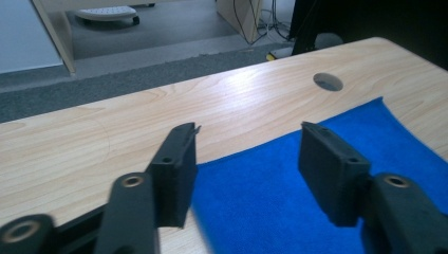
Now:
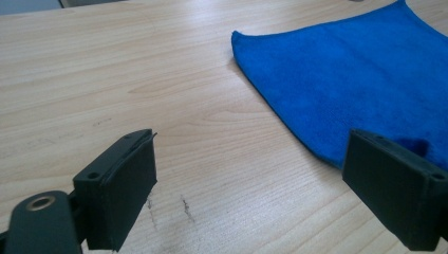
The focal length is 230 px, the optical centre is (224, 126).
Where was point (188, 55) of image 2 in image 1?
hidden
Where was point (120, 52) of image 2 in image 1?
[64, 190]
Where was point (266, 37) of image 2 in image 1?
[230, 157]
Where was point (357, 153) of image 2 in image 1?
on the gripper
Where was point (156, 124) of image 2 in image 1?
out of view
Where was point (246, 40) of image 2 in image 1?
[206, 167]
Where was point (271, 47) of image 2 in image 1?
[233, 173]
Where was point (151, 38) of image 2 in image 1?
[103, 164]
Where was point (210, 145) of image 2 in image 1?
out of view
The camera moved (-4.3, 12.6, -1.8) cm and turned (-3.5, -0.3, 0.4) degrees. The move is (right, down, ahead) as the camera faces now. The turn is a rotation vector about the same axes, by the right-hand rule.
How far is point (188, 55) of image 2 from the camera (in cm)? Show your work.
Match in image 1: hidden, so can't triangulate
Depth by eye ≈ 24.5 cm
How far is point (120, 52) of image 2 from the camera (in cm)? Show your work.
Match in image 1: (64, 190)
Lens distortion: small
Without the rotation = (64, 190) rotated by (3.5, 0.3, -0.4) degrees = (69, 176)
Parallax in y = 176 − 52 = 124 px
Pixels from centre = 176 − 126 = 50 px
Depth = (focal length × move down − pixels from centre × move ahead) / parallax = (230 × 12.6 − 50 × (-1.8)) / 124 = (2898 − (-90)) / 124 = 2988 / 124 = 24.1 cm
